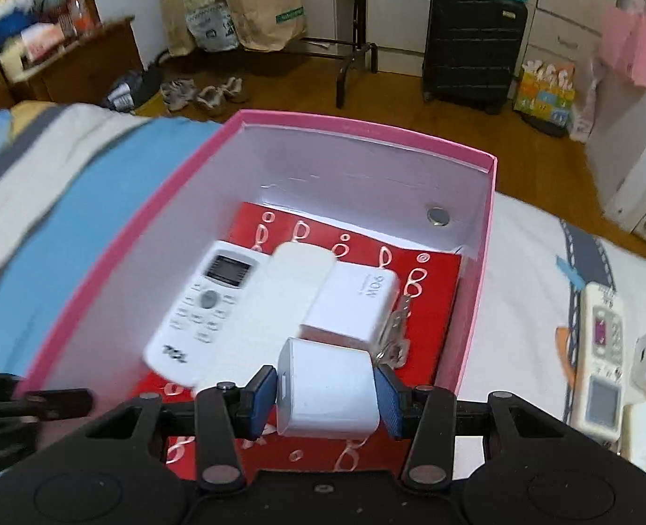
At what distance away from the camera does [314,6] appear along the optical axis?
1302 millimetres

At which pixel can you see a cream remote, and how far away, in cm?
(602, 359), 21.8 cm

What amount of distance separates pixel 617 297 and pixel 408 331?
231 mm

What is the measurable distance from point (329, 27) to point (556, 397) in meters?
1.69

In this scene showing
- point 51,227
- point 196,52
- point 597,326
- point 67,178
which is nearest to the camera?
point 597,326

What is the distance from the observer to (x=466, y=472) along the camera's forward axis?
183 millimetres

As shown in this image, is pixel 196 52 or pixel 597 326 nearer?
pixel 597 326

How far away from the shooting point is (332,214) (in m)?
0.31

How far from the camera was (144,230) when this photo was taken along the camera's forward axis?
0.21 meters

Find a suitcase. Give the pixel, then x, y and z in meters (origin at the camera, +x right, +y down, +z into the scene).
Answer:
(473,39), at (0.543, -0.836, 1.015)

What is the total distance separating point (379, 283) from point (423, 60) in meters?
1.48

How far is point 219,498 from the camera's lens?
0.157 feet

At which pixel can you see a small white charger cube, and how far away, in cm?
(330, 389), 12.2 cm

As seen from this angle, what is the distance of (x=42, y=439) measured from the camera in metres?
0.13

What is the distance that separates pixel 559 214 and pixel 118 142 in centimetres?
117.8

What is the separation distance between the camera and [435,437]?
66mm

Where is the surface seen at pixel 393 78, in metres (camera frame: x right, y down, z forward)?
(0.311, -0.831, 1.402)

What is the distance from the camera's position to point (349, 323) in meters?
0.22

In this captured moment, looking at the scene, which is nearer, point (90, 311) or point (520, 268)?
point (90, 311)

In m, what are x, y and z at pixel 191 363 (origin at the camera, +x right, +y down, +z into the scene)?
(-0.091, 0.068, 0.224)
